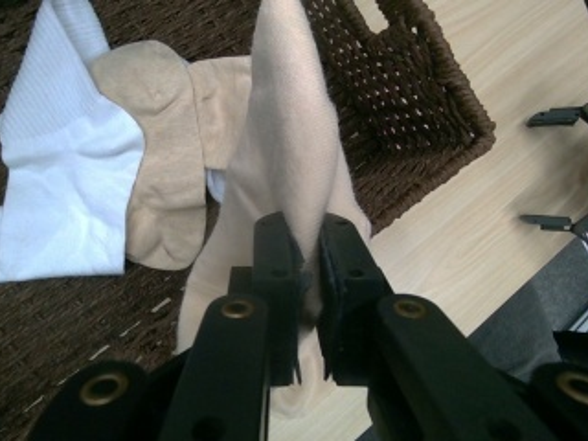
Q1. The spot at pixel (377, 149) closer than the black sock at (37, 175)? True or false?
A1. not in frame

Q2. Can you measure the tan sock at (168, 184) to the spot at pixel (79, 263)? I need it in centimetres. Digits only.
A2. 7.8

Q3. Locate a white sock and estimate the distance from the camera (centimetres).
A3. (67, 201), 25.4 cm

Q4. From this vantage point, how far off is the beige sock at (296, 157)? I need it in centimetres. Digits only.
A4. 9.9

